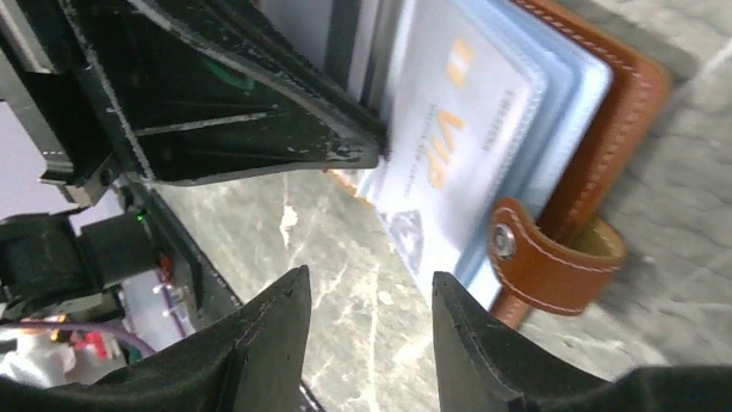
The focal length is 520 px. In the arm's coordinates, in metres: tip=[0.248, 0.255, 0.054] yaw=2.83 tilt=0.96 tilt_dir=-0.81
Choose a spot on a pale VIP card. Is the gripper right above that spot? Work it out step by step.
Pale VIP card: at (469, 94)
Where the gripper would land: (442, 247)
Error right in the image ≈ 0.007 m
Error up in the image ≈ 0.050 m
Image right, in the arm's axes = (cos(yaw), sin(yaw)) = (cos(2.83), sin(2.83)) = (-0.952, 0.307)
Image up, in the arm's axes = (-sin(yaw), cos(yaw)) = (-0.307, -0.952)
Move = error right × image right + error up × image up = 0.007 × (-0.952, 0.307) + 0.050 × (-0.307, -0.952) = (-0.022, -0.045) m
New position = tip + move = (0.248, 0.255) + (-0.022, -0.045) = (0.226, 0.210) m
Length of the move = √((-0.022)² + (-0.045)²) = 0.050 m
Lined up (within 0.02 m)? 0.050 ≥ 0.02, so no
